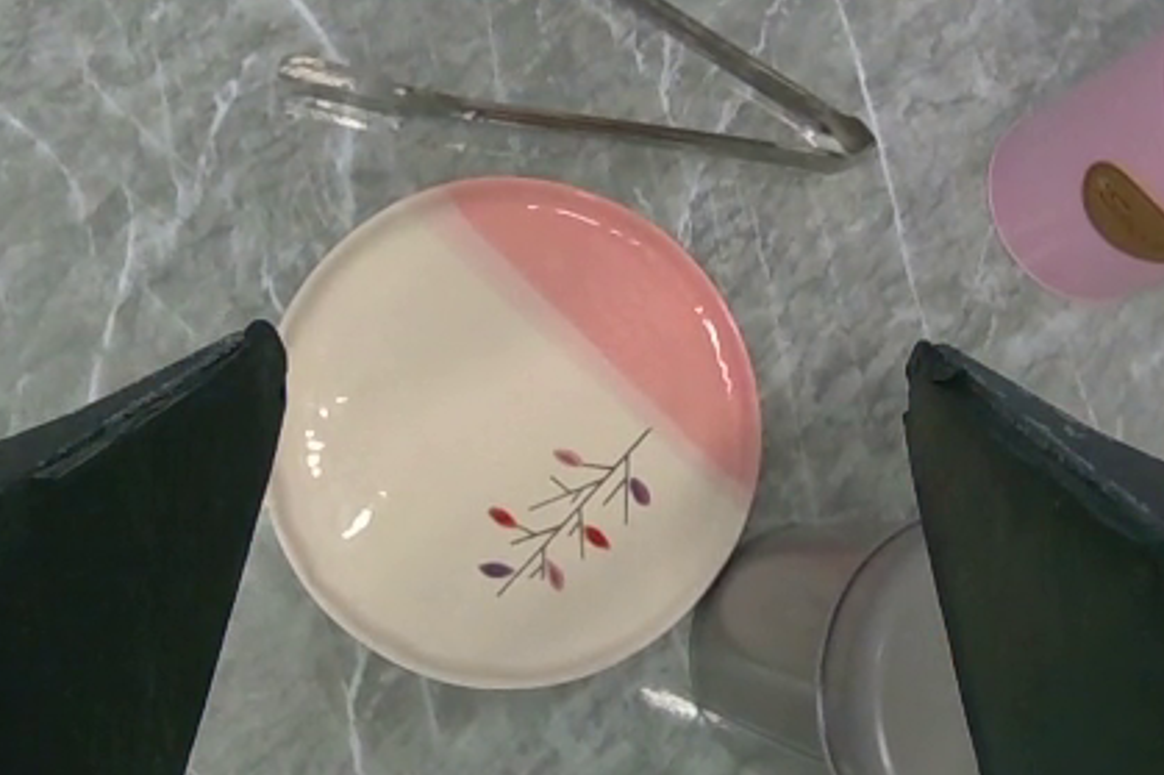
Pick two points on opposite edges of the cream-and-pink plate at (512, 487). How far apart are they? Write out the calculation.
True span ≈ 20.9 cm
Edge pixels: (497, 688), (539, 182)
Span in pixels = √((539 − 497)² + (688 − 182)²) = 508 px
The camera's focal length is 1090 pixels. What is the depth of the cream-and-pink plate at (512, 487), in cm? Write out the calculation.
Distance = focal length × true span / span in pixels = 1090 × 20.9 / 508 = 44.8 cm
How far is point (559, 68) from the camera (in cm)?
51.5
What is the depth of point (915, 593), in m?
0.32
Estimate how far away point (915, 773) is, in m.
0.30
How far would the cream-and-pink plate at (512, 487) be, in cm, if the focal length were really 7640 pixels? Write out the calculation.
Distance = focal length × true span / span in pixels = 7640 × 20.9 / 508 = 314.3 cm
